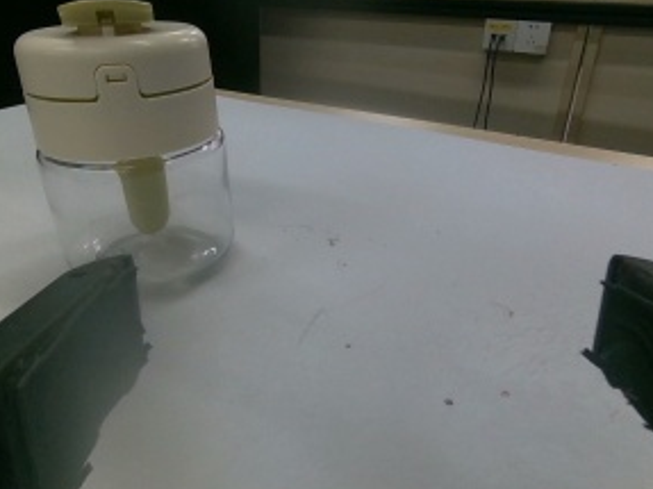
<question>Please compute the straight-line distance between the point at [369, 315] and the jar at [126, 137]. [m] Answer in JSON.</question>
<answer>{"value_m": 0.128}</answer>
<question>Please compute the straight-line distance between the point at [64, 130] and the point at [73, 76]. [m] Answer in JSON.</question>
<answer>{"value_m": 0.023}</answer>
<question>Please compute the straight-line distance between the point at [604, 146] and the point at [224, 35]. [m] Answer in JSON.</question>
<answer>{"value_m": 1.092}</answer>
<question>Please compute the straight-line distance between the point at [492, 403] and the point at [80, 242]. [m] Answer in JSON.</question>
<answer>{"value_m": 0.186}</answer>
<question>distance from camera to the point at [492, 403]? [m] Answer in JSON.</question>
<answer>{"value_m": 0.180}</answer>
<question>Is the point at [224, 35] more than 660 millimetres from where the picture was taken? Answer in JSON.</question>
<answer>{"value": true}</answer>
